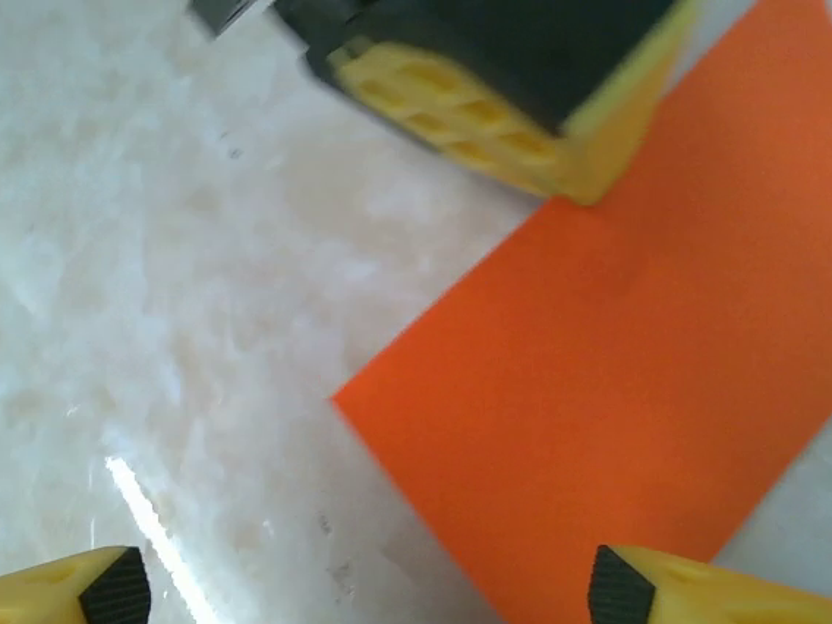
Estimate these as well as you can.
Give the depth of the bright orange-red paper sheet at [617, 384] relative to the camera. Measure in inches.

roughly 6.5 inches

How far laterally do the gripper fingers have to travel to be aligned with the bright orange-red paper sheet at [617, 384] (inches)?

2.8 inches right

